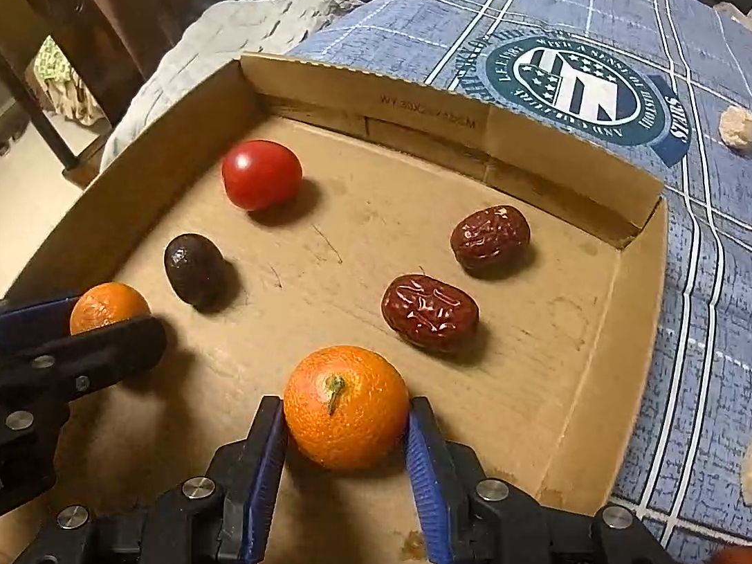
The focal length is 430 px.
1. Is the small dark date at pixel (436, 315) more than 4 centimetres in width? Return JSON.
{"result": false}
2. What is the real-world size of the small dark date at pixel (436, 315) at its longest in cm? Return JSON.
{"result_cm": 3.0}
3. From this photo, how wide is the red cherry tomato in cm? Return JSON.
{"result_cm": 3.1}
